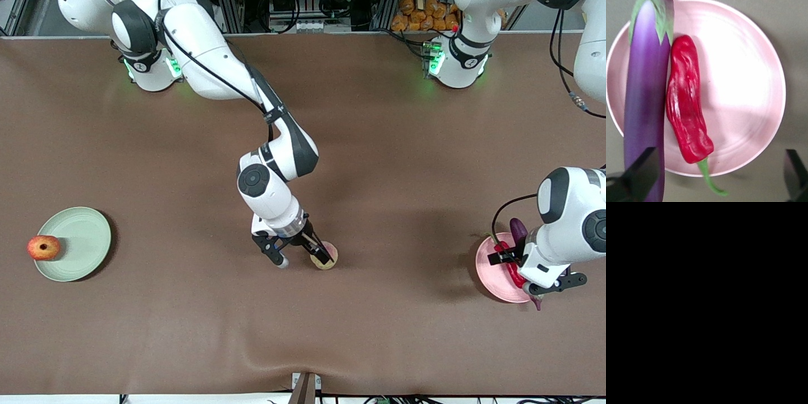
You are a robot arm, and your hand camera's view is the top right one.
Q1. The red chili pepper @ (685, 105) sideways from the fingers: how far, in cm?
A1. left: 4.1

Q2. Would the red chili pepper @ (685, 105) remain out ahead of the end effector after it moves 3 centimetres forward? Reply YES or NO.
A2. YES.

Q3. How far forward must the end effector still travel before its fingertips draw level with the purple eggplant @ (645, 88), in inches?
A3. 1.7

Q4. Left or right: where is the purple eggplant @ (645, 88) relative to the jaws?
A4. left

